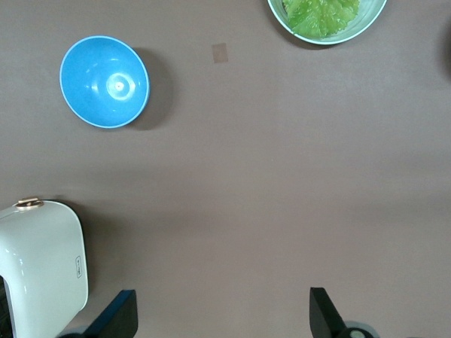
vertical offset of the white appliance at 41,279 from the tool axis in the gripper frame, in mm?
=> Down 105 millimetres.
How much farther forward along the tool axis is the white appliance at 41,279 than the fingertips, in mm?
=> About 262 millimetres.
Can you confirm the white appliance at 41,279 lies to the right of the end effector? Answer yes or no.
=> No.
